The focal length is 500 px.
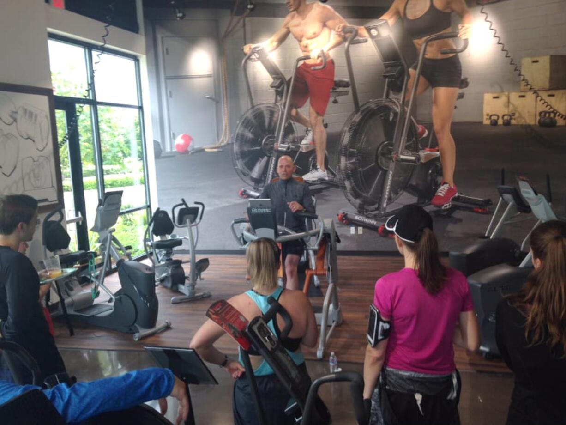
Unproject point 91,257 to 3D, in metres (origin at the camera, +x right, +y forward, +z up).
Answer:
(-1.98, 5.12, -0.46)

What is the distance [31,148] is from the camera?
5156 mm

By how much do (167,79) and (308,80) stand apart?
2.26 meters

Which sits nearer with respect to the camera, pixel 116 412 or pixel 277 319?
pixel 116 412

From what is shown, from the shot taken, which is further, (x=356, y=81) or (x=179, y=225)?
(x=356, y=81)

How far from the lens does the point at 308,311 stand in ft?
6.57

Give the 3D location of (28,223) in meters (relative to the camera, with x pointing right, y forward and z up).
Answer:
(-1.40, 2.73, -0.06)

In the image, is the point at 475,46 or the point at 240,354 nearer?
the point at 240,354

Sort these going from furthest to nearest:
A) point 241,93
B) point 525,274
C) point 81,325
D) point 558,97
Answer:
point 241,93 → point 558,97 → point 81,325 → point 525,274

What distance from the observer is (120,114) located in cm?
739

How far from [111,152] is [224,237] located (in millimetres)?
2147

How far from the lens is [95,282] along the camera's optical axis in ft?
17.3

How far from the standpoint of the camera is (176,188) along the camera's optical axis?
8.06 meters

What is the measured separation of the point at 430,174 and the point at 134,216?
4503mm

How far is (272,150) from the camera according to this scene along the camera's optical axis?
7.68 meters

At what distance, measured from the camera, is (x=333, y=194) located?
7.45m

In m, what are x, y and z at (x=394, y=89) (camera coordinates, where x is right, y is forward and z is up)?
(1.59, 7.05, 1.75)

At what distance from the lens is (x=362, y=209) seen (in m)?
7.30

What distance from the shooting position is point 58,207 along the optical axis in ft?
15.5

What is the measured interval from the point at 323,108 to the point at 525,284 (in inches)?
237

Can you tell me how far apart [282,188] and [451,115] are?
118 inches

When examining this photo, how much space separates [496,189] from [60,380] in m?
6.58

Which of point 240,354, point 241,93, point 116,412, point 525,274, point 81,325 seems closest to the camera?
point 116,412
